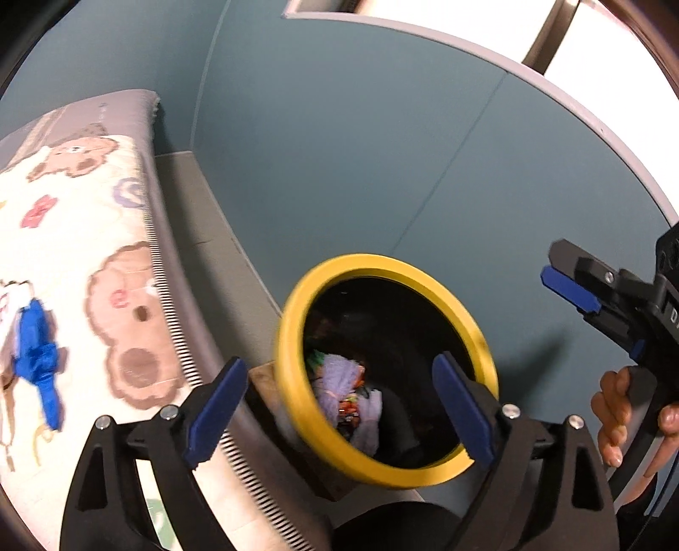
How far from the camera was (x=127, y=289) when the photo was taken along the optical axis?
0.197 metres

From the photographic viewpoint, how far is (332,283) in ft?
0.935

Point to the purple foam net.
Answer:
(340, 375)

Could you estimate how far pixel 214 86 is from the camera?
0.857m

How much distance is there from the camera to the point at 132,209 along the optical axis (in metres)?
0.259

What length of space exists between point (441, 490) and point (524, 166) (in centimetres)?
69.9

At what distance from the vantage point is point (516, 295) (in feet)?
0.999

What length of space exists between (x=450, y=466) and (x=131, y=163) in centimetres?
62.4

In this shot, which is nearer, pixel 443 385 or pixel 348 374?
pixel 443 385

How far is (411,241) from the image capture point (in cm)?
41.6

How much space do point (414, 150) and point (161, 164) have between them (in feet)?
4.753

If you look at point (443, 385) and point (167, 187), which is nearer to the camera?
point (443, 385)

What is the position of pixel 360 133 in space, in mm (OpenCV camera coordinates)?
(38, -283, 418)

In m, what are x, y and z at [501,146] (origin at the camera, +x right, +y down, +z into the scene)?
(0.214, -0.187, 0.256)

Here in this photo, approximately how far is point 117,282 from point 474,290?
456mm

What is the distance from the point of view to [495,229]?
0.304 metres

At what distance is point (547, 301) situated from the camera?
0.882ft

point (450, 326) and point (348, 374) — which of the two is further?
point (348, 374)
